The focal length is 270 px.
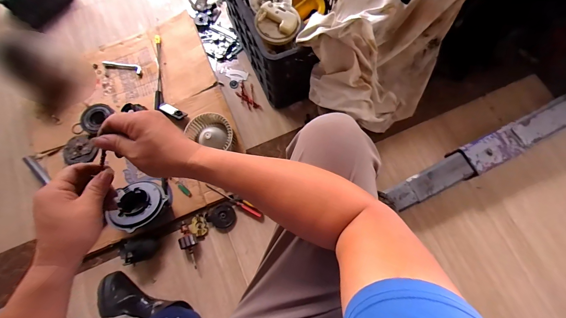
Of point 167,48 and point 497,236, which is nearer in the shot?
point 497,236

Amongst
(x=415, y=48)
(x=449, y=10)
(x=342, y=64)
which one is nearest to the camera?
(x=342, y=64)

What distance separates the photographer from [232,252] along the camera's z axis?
779 millimetres

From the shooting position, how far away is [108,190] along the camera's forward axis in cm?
34.1

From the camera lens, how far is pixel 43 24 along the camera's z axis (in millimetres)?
934

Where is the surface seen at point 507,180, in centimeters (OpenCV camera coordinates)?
(71.7, 7.0, 84.5)

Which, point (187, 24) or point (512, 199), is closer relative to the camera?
point (512, 199)

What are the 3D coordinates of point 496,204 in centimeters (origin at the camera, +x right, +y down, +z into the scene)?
(66.9, 14.4, 83.1)

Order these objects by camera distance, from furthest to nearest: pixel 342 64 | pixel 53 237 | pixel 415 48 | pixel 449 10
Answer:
1. pixel 415 48
2. pixel 449 10
3. pixel 342 64
4. pixel 53 237

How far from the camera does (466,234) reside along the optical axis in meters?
0.81

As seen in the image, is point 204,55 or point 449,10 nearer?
point 449,10

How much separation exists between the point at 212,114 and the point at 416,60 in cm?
68.7

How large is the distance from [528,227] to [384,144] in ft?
1.63

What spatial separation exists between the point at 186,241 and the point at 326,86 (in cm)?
56.9

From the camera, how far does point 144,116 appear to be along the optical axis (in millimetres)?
315

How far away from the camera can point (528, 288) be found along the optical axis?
753mm

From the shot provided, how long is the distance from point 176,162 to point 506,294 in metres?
0.94

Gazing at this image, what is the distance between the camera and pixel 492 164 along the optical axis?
754 millimetres

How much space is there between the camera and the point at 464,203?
2.735 feet

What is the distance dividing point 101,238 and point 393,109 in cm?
93.8

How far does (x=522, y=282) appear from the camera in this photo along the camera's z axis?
75.6 centimetres

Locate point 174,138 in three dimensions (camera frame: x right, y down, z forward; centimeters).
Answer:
(-13.0, -2.4, 32.1)

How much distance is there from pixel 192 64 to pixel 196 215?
20.61 inches
